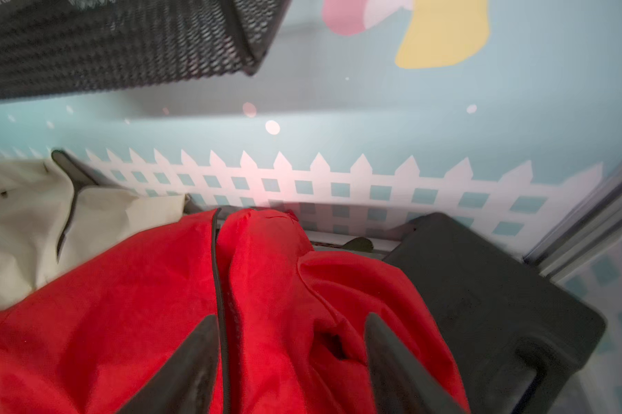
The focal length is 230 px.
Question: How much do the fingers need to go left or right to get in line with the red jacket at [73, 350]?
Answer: left 22.2 centimeters

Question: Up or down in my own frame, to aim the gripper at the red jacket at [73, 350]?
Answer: down

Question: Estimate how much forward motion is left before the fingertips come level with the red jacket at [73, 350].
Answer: approx. 8.2 centimeters

